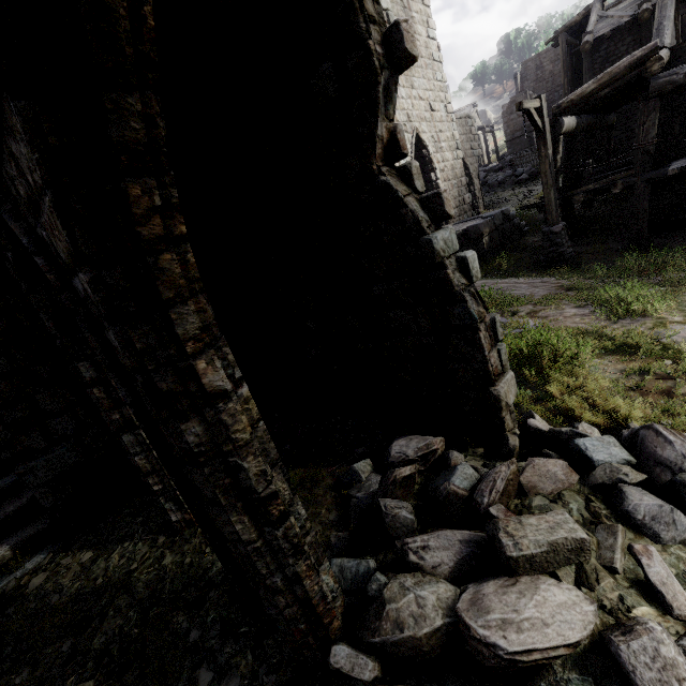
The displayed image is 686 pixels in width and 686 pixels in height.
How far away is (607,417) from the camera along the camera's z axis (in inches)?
172

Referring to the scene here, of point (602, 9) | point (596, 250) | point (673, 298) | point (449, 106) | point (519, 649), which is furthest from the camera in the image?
point (602, 9)

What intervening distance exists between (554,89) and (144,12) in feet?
173

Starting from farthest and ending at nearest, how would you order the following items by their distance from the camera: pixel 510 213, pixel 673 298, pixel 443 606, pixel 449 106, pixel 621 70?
pixel 449 106 > pixel 510 213 > pixel 621 70 > pixel 673 298 > pixel 443 606

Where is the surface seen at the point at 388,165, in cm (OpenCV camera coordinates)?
(56, -216, 418)

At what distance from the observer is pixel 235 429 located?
2.18 m

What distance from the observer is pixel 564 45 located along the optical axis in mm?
24203

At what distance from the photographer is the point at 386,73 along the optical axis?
11.9 feet

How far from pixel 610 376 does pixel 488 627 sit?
15.1 feet

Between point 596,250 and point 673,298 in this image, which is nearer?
point 673,298

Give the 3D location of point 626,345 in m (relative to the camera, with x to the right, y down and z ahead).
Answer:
(4.86, 0.05, 5.88)

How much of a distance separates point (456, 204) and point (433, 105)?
421cm

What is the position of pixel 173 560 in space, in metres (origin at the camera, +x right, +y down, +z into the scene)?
(-2.21, 2.82, 4.46)

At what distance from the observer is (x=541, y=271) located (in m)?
10.7

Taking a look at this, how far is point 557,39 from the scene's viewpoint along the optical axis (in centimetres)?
2580

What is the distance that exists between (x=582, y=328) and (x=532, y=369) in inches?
85.4

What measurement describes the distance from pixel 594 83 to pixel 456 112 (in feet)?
155

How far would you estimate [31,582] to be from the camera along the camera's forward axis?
191 inches

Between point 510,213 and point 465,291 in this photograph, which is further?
point 510,213

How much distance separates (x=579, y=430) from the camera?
4074mm

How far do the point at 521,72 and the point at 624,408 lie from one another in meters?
51.3

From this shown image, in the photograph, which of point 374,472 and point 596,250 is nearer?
point 374,472

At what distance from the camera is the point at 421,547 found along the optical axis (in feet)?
9.72
